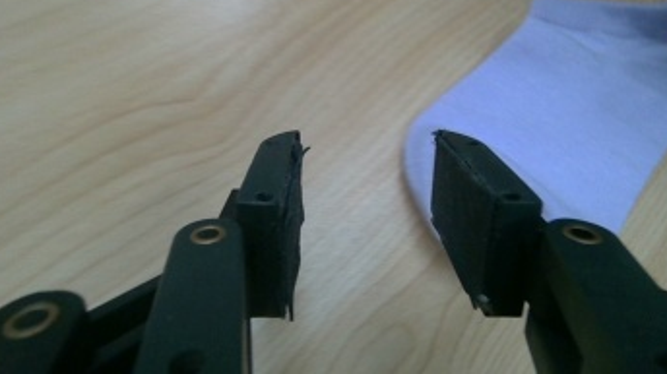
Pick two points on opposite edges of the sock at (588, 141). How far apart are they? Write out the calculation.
Physical size ≈ 8.2 cm
Opposite edges: (491, 55), (642, 188)
Size in the image = sqrt((642 - 491)^2 + (188 - 55)^2) = 201 px
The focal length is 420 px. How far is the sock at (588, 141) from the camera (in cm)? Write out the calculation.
Depth = focal length * physical size / size in the image = 420 * 8.2 / 201 = 17.1 cm
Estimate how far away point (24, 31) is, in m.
0.185
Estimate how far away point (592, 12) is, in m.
0.212
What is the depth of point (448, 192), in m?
0.095
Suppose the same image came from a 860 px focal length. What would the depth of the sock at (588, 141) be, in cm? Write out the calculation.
Depth = focal length * physical size / size in the image = 860 * 8.2 / 201 = 35.1 cm
